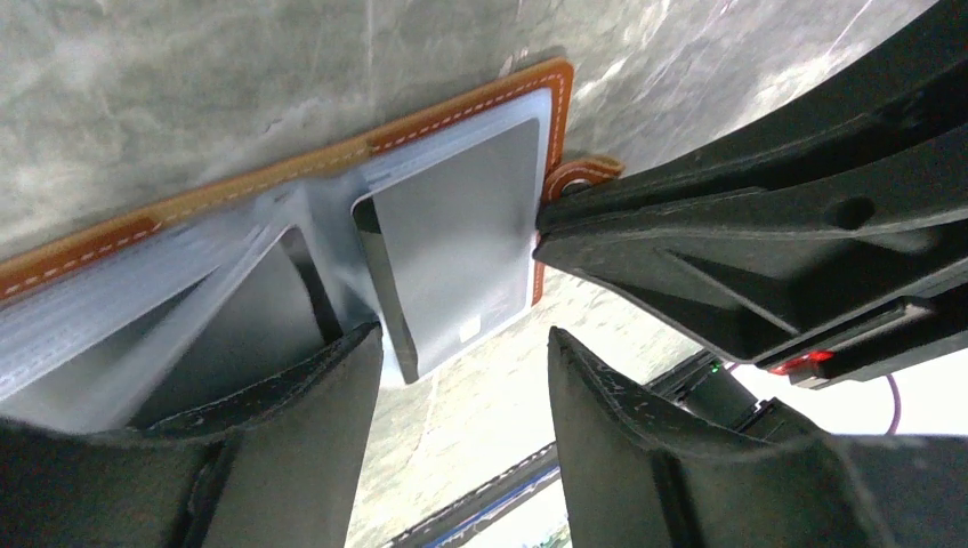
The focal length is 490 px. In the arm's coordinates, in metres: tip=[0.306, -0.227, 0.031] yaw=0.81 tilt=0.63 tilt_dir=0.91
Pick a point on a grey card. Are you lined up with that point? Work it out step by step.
Grey card: at (457, 244)
Going straight down, the gripper lands at: (437, 304)
Gap right in the image ~ 0.008 m
Gap up in the image ~ 0.022 m
Image right, in the arm's axes = (cos(yaw), sin(yaw)) = (cos(0.81), sin(0.81)) = (0.689, 0.724)
Image up, in the arm's axes = (-sin(yaw), cos(yaw)) = (-0.724, 0.689)
Move = gap right * image right + gap up * image up = 0.008 * (0.689, 0.724) + 0.022 * (-0.724, 0.689) = (-0.010, 0.021) m
New position = tip + move = (0.306, -0.227) + (-0.010, 0.021) = (0.296, -0.206) m
Distance to move = sqrt((-0.010)**2 + 0.021**2) = 0.023 m
Lined up (within 0.02 m)? 0.023 >= 0.02, so no
